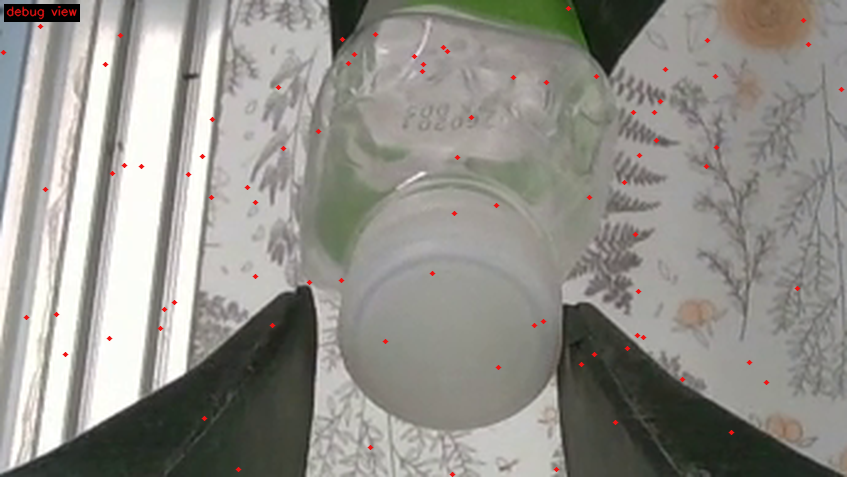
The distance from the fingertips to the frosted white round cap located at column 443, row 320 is 0.6 inches.
